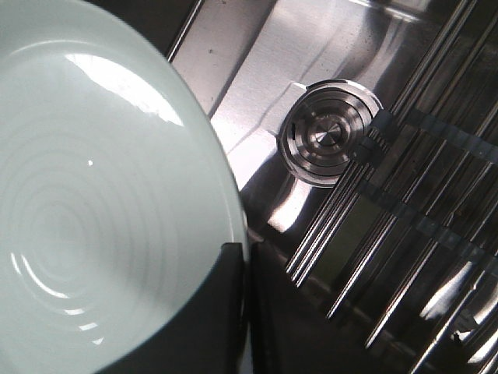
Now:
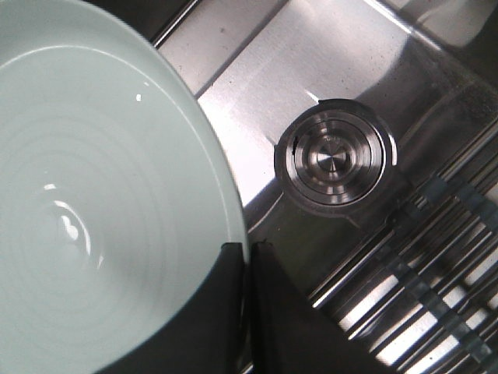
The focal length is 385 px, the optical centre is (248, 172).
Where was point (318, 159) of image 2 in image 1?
[316, 137]
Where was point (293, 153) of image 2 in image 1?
[294, 138]
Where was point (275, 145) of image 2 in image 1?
[276, 135]
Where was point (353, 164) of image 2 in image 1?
[349, 134]
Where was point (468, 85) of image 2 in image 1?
[432, 36]
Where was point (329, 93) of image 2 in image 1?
[313, 78]
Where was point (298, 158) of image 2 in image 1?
[299, 141]
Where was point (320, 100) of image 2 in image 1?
[307, 87]
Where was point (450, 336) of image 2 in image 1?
[466, 261]
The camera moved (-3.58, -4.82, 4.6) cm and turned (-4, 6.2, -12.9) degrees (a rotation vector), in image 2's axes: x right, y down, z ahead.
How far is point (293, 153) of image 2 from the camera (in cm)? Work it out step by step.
In image 1: (294, 138)
Lens distortion: small
Without the rotation = (294, 138) rotated by (4, -6.2, 12.9) degrees = (262, 118)
Shift in y = 118 - 153 = -35 px
Pixels from centre = 118 - 172 = -54 px
Depth = (focal length × move down - pixels from centre × move ahead) / shift = (385 × (-4.82) - (-54) × 4.6) / (-35) = (-1855.7 - (-248.4)) / (-35) = -1607.3 / (-35) = 45.9 cm
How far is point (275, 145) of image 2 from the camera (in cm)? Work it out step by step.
In image 1: (276, 135)
Lens distortion: small
Without the rotation = (276, 135) rotated by (4, -6.2, 12.9) degrees = (245, 111)
Shift in y = 111 - 145 = -34 px
Pixels from centre = 111 - 172 = -61 px
Depth = (focal length × move down - pixels from centre × move ahead) / shift = (385 × (-4.82) - (-61) × 4.6) / (-34) = (-1855.7 - (-280.6)) / (-34) = -1575.1 / (-34) = 46.3 cm
